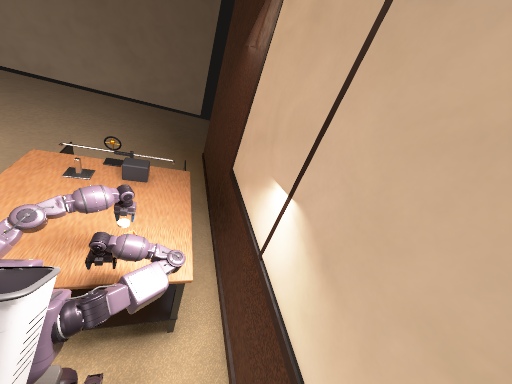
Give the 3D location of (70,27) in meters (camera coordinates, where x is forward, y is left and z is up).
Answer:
(4.728, 4.176, 3.703)

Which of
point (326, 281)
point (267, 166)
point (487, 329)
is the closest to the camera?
point (487, 329)

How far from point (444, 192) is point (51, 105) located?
5.925 metres

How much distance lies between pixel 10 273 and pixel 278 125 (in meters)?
1.214

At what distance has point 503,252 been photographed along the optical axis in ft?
1.205

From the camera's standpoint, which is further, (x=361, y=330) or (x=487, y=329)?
(x=361, y=330)

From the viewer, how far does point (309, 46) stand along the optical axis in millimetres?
1011

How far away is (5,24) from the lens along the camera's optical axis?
4461 millimetres

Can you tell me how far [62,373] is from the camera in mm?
969

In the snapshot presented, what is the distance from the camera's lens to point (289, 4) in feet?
4.150

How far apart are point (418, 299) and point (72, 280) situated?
1.464 m

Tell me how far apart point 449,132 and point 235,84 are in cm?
245.9

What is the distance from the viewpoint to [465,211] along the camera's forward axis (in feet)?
1.377

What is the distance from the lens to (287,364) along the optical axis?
0.887m

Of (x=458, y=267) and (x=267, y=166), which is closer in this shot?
(x=458, y=267)

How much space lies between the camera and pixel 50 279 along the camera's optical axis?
578 mm

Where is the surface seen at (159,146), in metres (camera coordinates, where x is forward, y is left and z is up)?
(4.126, 1.896, 0.894)

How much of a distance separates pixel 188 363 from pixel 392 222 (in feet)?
5.928

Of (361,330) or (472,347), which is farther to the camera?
(361,330)

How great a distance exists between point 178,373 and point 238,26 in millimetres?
3670

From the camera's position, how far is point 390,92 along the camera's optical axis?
597 millimetres

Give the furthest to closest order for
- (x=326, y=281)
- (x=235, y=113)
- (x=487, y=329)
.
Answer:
(x=235, y=113) > (x=326, y=281) > (x=487, y=329)

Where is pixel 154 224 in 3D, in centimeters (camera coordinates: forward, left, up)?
(154.5, 74.7, -23.9)
